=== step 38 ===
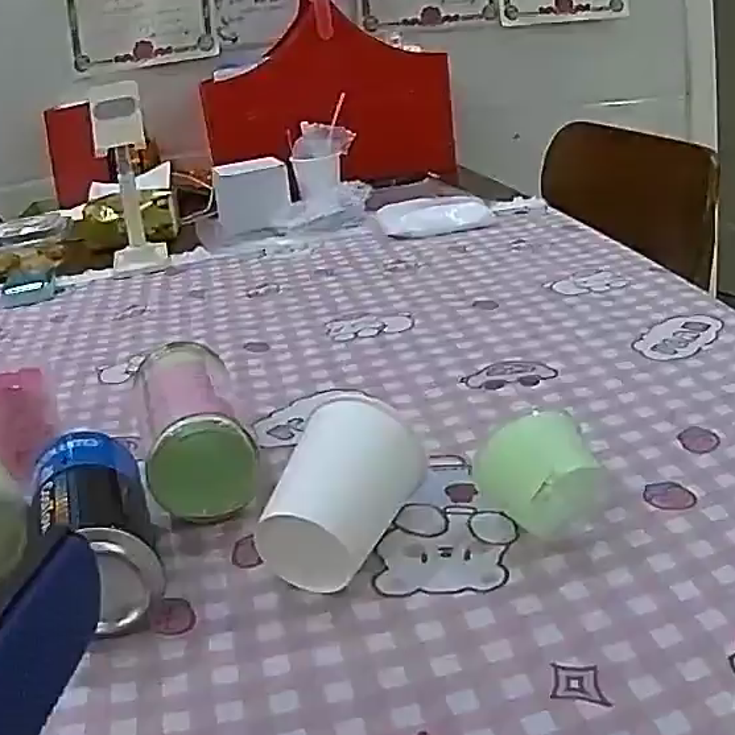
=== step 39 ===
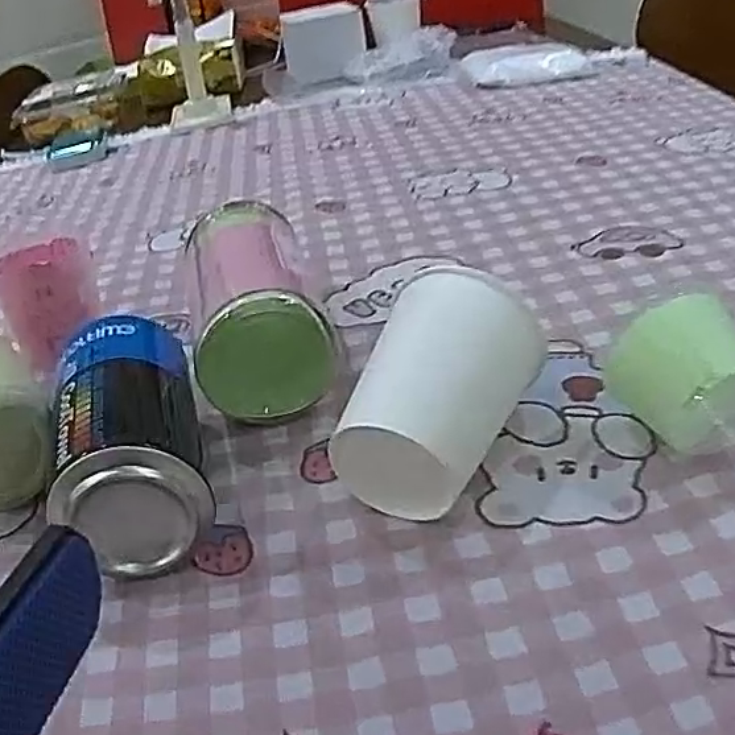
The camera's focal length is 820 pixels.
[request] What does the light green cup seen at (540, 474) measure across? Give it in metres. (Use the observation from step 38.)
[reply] About 0.060m
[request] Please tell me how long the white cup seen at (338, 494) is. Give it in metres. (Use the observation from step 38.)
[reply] About 0.105m
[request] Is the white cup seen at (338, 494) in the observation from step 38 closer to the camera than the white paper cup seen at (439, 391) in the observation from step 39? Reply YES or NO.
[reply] NO
